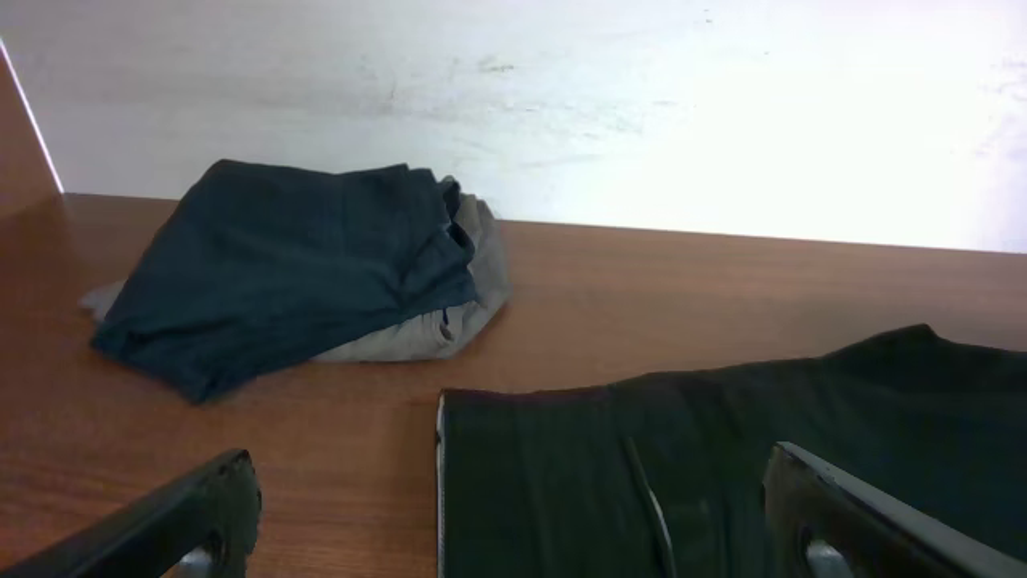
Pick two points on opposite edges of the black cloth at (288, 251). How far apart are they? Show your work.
Real span ≈ 30.1 cm
Edges: (104, 320), (458, 189)
Apparent span = √((458 − 104)² + (320 − 189)²) = 377 px
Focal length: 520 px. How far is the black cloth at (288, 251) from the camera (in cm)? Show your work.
Depth = focal length × real span ÷ apparent span = 520 × 30.1 ÷ 377 = 41.5 cm
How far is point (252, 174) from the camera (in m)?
0.533
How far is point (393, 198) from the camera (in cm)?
49.7
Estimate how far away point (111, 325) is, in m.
0.335
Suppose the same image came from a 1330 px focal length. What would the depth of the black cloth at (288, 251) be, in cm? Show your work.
Depth = focal length × real span ÷ apparent span = 1330 × 30.1 ÷ 377 = 106.2 cm
